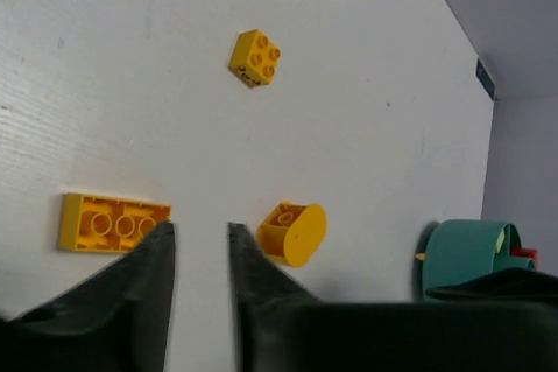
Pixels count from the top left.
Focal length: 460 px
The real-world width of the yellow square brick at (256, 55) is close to 3.6 centimetres.
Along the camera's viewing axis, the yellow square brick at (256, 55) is 34.8 centimetres out.
